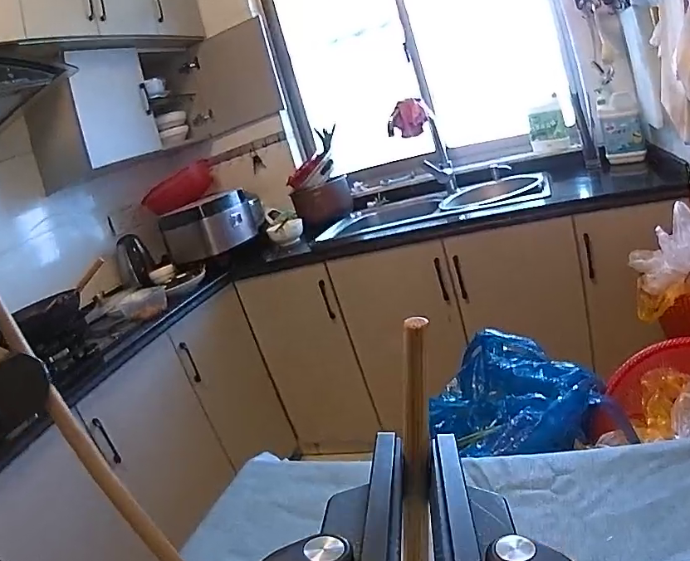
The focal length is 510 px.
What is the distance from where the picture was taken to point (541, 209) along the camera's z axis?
50.12 inches

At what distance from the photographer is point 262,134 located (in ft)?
6.754

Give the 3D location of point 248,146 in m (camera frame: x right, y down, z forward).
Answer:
(-0.416, -0.569, 2.096)

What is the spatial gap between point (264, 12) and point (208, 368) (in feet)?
4.798

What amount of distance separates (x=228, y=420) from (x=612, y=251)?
49.21 inches

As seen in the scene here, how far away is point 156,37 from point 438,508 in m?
2.037

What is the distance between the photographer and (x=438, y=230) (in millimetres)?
1394

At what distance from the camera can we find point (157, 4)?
66.93 inches

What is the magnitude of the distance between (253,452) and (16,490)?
35.12 inches

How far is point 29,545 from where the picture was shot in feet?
2.720

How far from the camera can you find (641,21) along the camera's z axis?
3.524ft

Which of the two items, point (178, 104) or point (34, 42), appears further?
point (178, 104)

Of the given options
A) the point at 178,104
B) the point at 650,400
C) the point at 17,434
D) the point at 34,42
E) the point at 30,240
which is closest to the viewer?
the point at 650,400

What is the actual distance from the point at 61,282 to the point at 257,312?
2.437ft

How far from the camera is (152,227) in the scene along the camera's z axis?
207.1 centimetres

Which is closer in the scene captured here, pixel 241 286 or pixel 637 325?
pixel 637 325

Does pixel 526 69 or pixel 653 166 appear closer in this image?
pixel 653 166

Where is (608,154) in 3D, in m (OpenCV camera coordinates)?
(0.867, -0.438, 1.511)

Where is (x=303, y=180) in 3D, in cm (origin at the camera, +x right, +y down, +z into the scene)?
(-15.5, -36.4, 183.6)

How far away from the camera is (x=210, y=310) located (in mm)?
1575

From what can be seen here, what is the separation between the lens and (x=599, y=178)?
4.499 ft

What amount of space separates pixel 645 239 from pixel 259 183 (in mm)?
1522

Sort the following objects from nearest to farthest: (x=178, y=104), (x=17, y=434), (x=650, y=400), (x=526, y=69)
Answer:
(x=650, y=400), (x=17, y=434), (x=526, y=69), (x=178, y=104)
